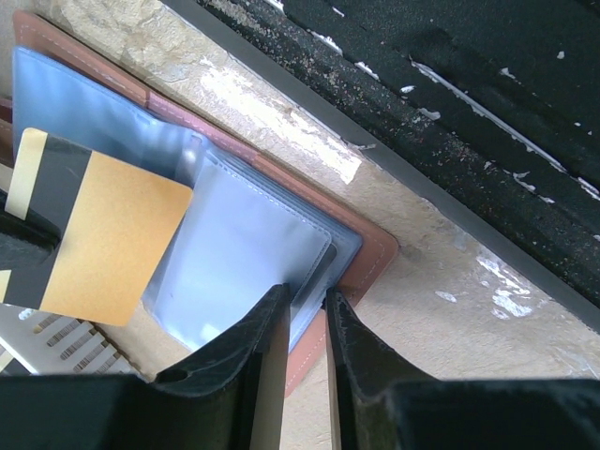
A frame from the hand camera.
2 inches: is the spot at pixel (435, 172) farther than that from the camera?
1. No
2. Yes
2.
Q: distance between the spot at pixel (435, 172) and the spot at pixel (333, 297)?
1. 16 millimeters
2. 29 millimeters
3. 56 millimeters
3.
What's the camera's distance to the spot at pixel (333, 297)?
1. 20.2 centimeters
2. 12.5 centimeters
2.
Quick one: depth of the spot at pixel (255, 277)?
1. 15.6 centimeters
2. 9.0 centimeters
1.
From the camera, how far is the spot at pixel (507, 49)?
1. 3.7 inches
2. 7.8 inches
1.
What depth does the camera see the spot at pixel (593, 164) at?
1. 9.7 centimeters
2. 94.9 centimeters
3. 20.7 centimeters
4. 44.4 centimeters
1.
